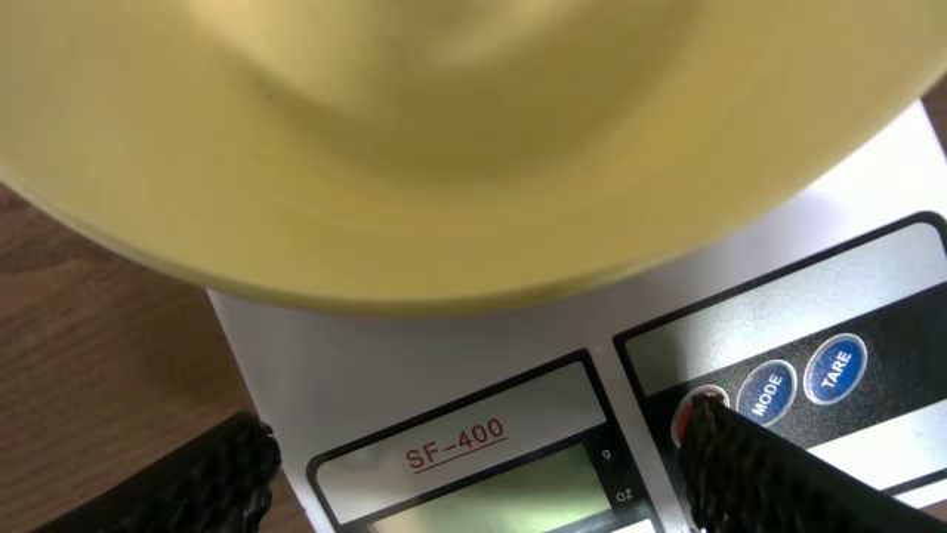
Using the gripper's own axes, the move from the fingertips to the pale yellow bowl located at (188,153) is 1 inch to the left, 2 inches up and 0 inches back.
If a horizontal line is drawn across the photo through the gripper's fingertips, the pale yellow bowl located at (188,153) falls above it.
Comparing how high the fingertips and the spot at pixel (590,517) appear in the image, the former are higher.
